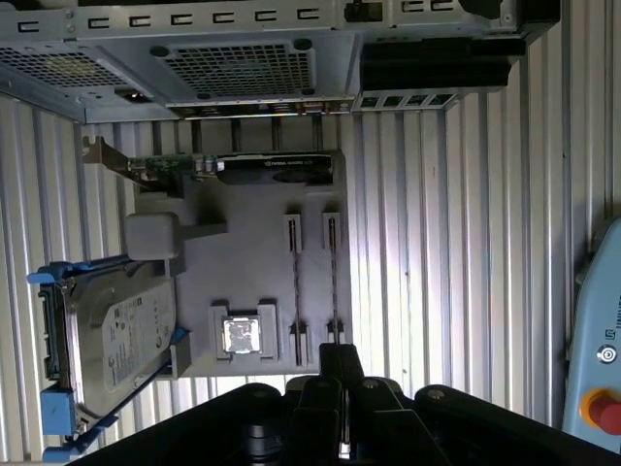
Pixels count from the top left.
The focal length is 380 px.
How wide should I open the fingers to get around the CPU chip in millimetres? A rough figure will do.
=> Looks like 35 mm.
Which is at a greater distance from the camera, the graphics card or the CPU chip?
=> I'd go with the CPU chip.
Which is more close to camera, the hard drive or the grey tray?
=> The hard drive, I think.
